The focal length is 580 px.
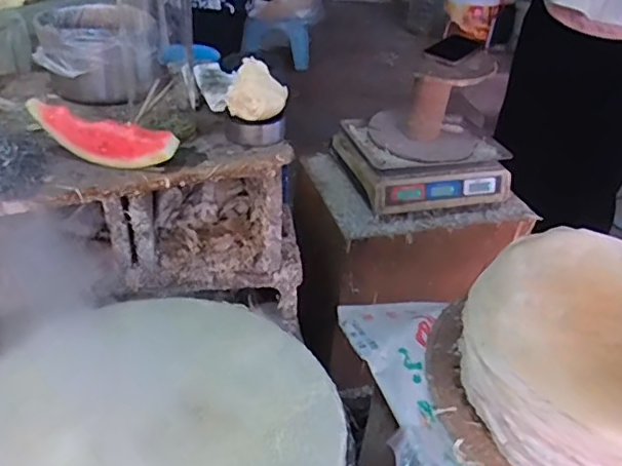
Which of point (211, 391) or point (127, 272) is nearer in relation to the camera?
point (211, 391)

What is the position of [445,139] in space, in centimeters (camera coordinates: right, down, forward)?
(29.4, -20.4, 125.7)

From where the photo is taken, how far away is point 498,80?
2337mm

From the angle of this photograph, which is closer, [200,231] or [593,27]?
[200,231]

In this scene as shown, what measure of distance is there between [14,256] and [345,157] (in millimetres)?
749

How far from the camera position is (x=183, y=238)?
0.816 meters

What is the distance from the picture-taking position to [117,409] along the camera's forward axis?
534mm

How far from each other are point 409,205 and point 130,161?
69.8 cm

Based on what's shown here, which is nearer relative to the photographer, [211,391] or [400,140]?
[211,391]

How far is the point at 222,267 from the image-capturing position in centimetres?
81.7

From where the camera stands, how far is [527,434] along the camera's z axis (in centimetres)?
64.2

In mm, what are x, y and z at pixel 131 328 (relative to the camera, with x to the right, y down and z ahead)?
(-188, 101, 606)

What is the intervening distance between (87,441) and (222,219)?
40.7 centimetres

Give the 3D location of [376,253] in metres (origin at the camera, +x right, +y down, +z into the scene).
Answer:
(0.136, 0.042, 1.208)

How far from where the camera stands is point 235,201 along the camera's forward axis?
33.77 inches

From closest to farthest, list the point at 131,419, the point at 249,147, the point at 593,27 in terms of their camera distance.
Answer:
the point at 131,419 < the point at 249,147 < the point at 593,27

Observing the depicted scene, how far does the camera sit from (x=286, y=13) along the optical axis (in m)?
2.464

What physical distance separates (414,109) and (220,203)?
552mm

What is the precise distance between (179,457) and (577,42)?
1.258 meters

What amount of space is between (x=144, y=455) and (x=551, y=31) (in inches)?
50.73

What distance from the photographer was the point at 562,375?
2.064 feet

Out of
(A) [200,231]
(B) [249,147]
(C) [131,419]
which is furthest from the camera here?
(A) [200,231]

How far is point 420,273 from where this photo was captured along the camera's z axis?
1293 mm
